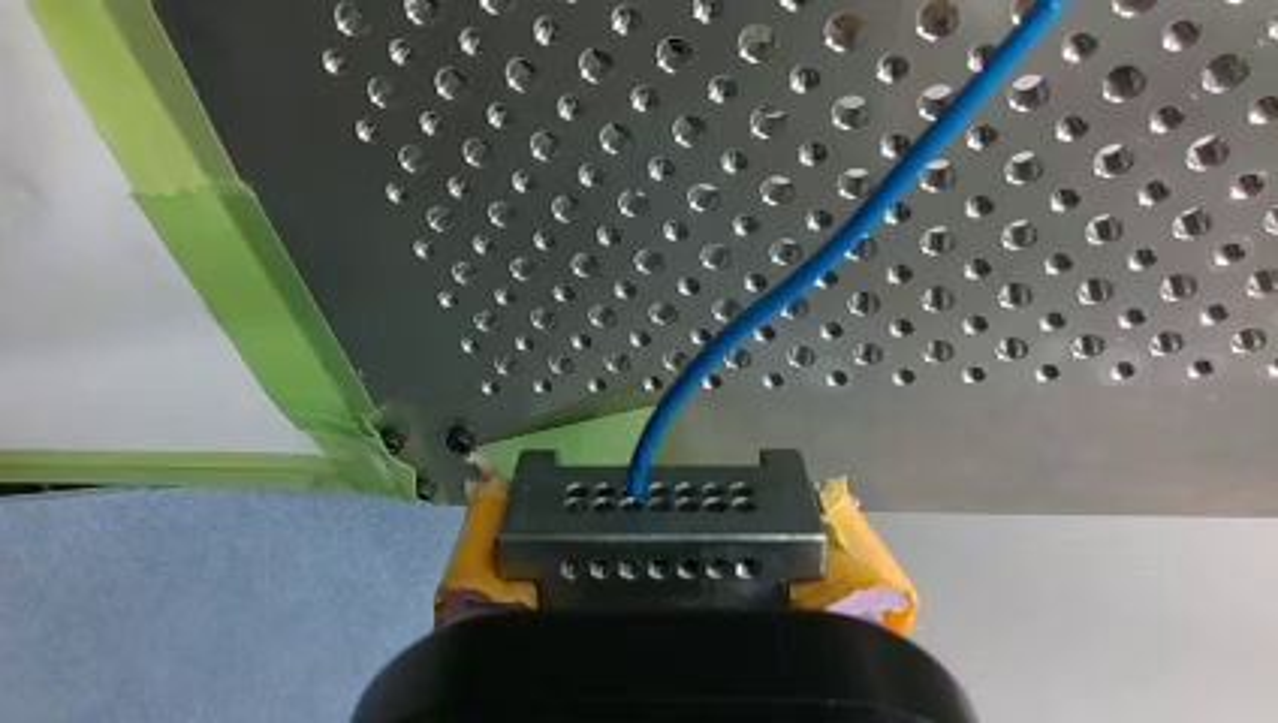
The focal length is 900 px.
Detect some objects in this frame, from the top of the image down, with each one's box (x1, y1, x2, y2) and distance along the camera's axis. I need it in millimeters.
perforated metal plate: [157, 0, 1278, 515]; 271 mm
green tape: [0, 0, 416, 497]; 255 mm
green tape: [479, 407, 651, 476]; 332 mm
green tape: [0, 452, 350, 491]; 422 mm
blue cloth: [0, 491, 464, 723]; 480 mm

